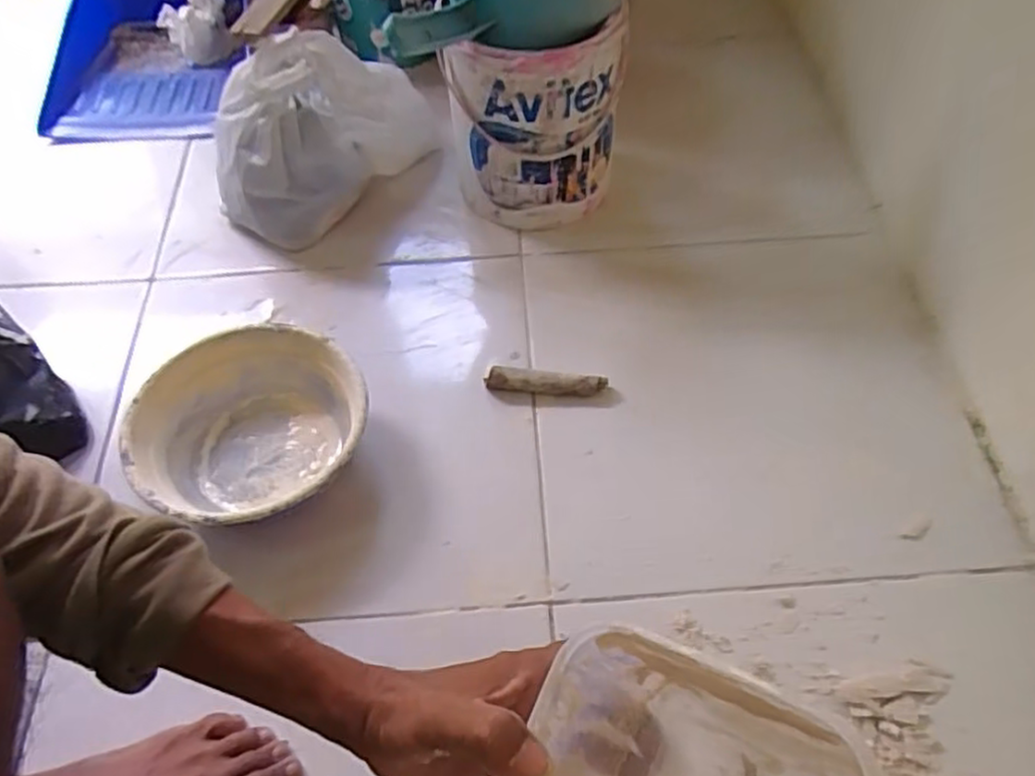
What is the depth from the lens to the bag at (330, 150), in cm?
75.9
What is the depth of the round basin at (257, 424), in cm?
61.5
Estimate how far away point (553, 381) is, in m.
0.650
